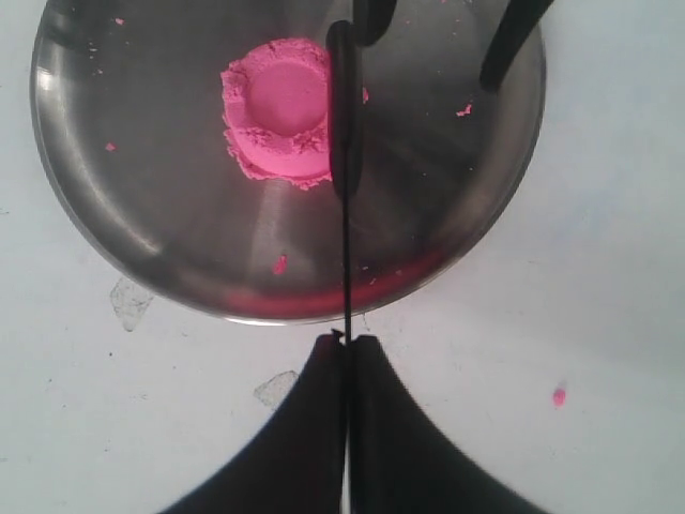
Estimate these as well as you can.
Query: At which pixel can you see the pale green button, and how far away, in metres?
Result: I can't find the pale green button in this picture.
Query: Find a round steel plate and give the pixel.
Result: (96, 237)
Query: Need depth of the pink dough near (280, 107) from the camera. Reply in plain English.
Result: I'd say 0.251 meters.
